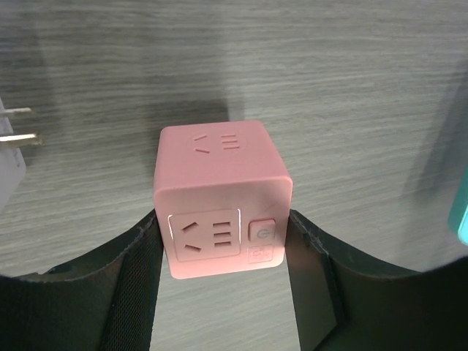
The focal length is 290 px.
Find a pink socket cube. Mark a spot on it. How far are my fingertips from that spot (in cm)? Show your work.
Where the fingertips would meet: at (228, 212), depth ≈ 14.9 cm
Pink socket cube: at (223, 183), depth ≈ 11.3 cm
Forward = object depth - fingertip depth = 11.3 - 14.9 = -3.6 cm
Right of the fingertips ≈ -0.1 cm
Down from the fingertips ≈ -1.6 cm
Distance = √(forward² + right² + down²) = √((-3.6)² + (-0.1)² + (-1.6)²) = 3.9 cm
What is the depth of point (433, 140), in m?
0.277
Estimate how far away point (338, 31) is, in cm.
19.5
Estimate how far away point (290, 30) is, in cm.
18.2
